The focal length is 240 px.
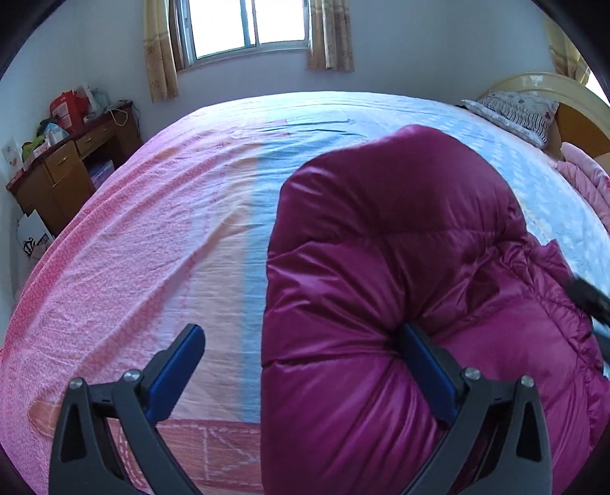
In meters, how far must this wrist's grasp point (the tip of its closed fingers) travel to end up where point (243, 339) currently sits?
0.052

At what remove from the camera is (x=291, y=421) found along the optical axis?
0.087 m

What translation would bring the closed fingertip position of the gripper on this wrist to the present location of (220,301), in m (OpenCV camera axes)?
(-0.063, -0.003, 0.049)

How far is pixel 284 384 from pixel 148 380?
0.199ft

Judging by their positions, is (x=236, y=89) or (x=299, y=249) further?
(x=236, y=89)

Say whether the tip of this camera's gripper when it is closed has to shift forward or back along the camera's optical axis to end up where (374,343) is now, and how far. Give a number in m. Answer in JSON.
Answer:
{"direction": "back", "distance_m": 0.022}

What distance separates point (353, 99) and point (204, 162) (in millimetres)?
773

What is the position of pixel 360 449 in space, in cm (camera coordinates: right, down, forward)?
(2.6, 7.9, 7.3)

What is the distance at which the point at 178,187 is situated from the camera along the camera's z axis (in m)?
0.319

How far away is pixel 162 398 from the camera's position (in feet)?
0.217

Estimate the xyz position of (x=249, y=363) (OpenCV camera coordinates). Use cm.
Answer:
(-3.3, 6.9, 14.6)

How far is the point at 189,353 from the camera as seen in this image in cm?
9.6

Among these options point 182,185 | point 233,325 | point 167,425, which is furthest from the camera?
point 182,185

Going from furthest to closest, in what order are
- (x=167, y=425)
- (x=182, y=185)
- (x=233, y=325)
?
1. (x=182, y=185)
2. (x=233, y=325)
3. (x=167, y=425)

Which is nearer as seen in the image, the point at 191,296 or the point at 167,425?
the point at 167,425

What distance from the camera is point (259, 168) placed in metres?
0.336

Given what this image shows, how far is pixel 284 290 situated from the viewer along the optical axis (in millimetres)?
121

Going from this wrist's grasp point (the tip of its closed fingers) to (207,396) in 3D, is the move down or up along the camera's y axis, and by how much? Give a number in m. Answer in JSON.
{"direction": "down", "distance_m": 0.055}

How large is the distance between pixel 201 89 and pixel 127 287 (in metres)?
1.973

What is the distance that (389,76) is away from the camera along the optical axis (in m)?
1.407

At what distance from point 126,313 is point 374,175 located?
0.749ft

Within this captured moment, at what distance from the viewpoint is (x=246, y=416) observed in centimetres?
12.1

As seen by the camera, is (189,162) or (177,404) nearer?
(177,404)

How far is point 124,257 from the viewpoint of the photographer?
0.218 metres

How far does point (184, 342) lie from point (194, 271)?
11.8 centimetres

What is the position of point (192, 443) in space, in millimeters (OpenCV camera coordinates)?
(-67, 116, 104)

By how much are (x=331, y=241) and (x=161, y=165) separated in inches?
17.76
